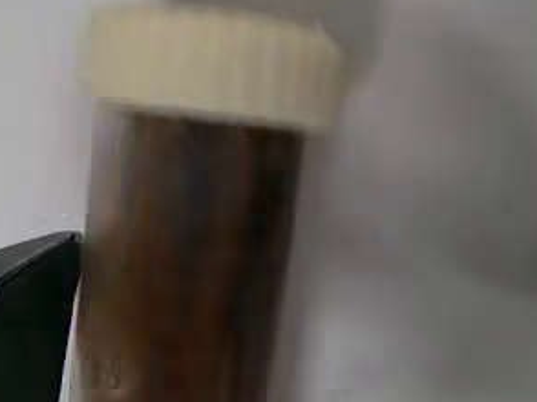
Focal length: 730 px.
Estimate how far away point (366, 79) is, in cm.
10.9
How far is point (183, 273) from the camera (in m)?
0.087
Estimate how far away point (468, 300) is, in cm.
10.7
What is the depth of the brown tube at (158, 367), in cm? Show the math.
Physical span ≈ 2.4 cm
Endpoints: (81, 360), (267, 378)
Span in pixels = √((267 − 81)² + (378 − 360)²) = 187 px
Depth = focal length × physical span ÷ span in pixels = 730 × 2.4 ÷ 187 = 9.4 cm
